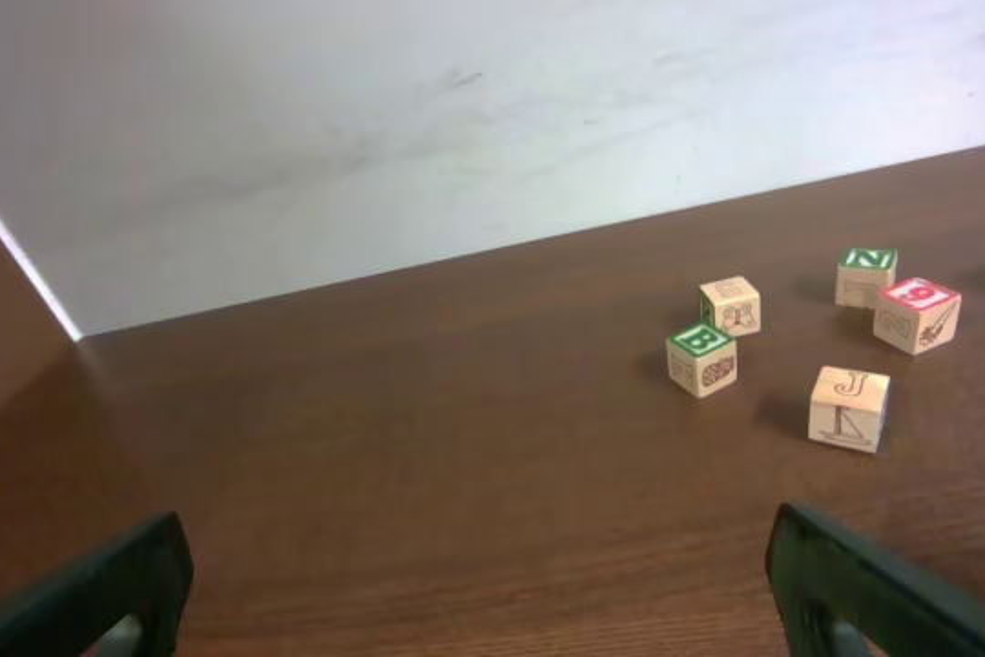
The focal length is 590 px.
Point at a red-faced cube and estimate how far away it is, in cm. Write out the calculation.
Pixel: (916, 312)
Endpoints: (907, 350), (925, 280)
Apparent span = sqrt((925 - 907)^2 + (350 - 280)^2) = 72 px
Real span: about 4.5 cm
Depth = focal length * real span / apparent span = 590 * 4.5 / 72 = 36.9 cm
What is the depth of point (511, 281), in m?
0.56
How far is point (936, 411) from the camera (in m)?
0.31
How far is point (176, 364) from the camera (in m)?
0.58
